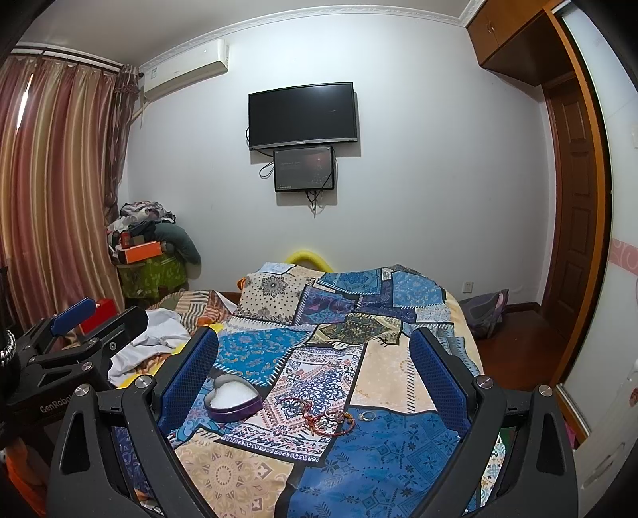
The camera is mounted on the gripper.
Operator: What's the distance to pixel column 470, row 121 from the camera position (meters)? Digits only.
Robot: 1.267
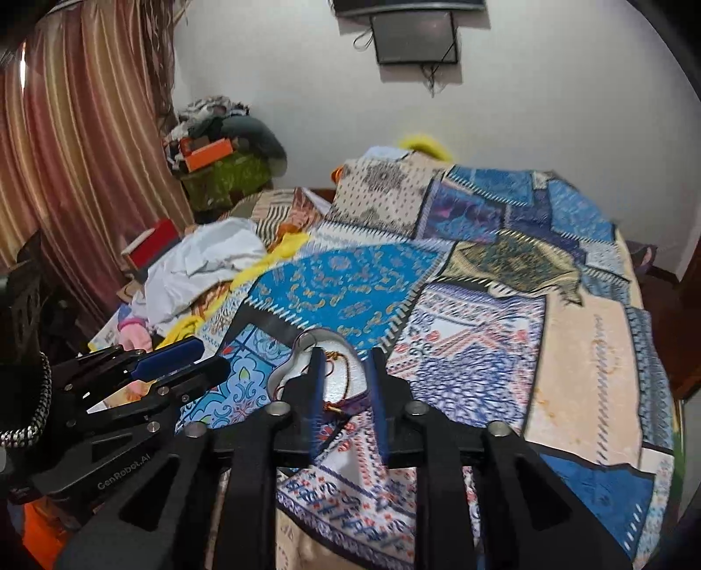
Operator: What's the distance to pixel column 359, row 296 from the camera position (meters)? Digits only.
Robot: 0.358
